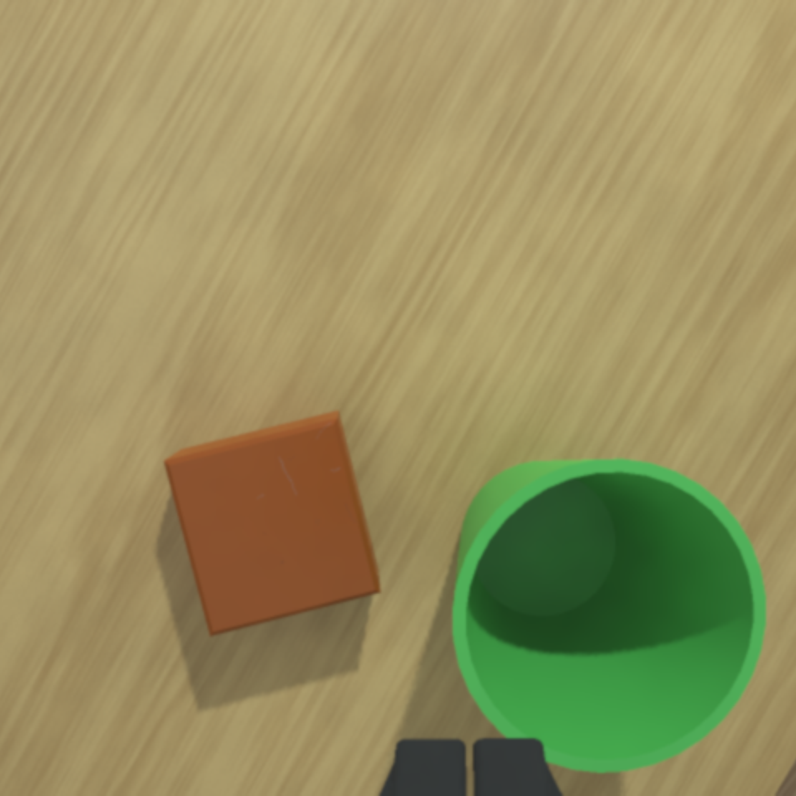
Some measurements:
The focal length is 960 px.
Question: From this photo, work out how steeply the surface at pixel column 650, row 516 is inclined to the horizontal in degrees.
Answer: 82

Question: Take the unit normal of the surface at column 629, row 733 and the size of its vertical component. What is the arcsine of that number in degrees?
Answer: 8

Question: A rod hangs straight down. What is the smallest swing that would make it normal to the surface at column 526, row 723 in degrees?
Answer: 81

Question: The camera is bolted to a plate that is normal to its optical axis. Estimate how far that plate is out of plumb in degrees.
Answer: 86

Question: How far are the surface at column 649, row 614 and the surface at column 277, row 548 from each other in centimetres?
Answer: 10

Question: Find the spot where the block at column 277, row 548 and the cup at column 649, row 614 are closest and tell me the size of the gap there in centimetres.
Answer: 2

